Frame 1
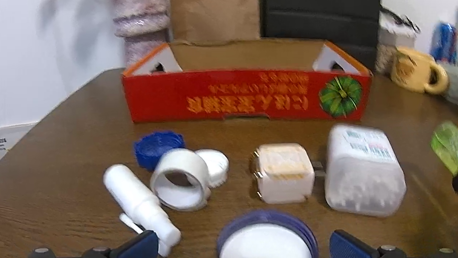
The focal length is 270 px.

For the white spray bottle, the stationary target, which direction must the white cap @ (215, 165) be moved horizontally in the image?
left
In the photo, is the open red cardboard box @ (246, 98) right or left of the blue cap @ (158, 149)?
right
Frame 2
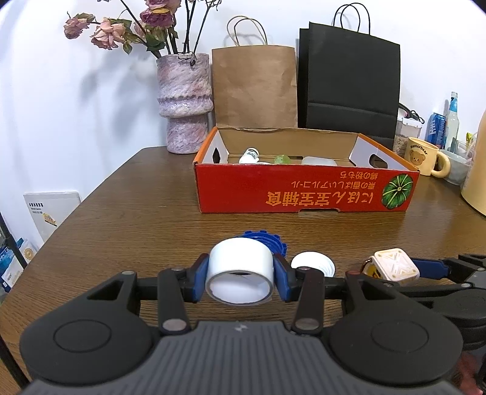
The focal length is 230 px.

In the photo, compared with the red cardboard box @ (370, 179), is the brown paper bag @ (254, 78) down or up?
up
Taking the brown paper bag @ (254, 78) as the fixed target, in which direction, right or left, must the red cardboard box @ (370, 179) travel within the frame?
left
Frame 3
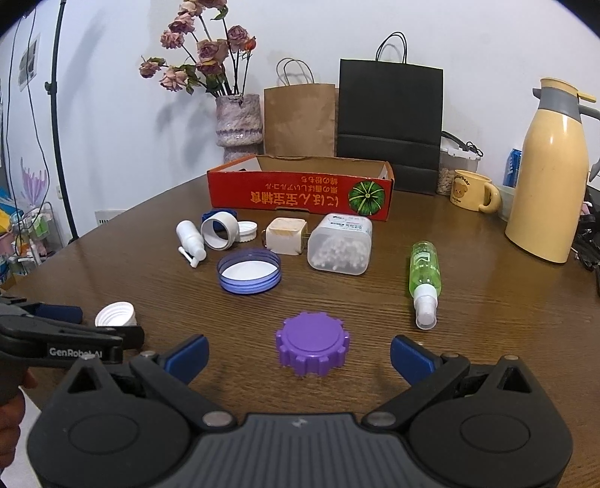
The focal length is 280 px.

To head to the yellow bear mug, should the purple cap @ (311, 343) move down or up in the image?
up
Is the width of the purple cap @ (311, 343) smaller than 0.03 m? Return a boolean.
false
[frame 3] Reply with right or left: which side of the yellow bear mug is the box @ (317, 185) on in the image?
left
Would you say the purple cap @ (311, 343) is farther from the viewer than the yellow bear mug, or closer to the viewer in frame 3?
closer
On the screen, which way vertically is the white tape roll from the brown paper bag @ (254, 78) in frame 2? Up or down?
down
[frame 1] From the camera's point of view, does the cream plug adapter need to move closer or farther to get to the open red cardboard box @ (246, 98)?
farther
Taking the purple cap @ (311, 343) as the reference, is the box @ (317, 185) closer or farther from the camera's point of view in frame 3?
farther
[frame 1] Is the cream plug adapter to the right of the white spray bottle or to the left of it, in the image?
right
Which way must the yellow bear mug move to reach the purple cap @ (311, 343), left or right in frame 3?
left
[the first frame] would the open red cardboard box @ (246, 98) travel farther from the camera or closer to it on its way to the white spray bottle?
closer
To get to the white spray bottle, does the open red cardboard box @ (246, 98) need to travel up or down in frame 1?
down
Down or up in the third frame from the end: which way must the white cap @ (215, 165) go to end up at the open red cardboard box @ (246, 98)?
up
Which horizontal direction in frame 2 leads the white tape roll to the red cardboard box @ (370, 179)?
right
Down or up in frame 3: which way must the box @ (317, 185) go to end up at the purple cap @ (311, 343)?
down
